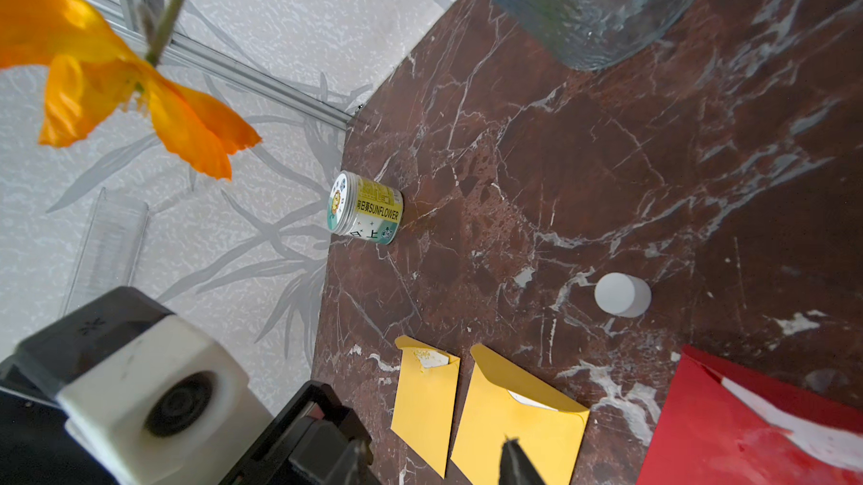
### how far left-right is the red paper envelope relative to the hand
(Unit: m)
Right: 0.153 m.

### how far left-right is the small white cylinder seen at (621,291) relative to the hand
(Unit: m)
Right: 0.112 m.

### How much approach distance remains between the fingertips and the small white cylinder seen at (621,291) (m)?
About 0.104 m.

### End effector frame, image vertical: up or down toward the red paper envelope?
Down.

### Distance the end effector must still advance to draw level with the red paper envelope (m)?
About 0.027 m.

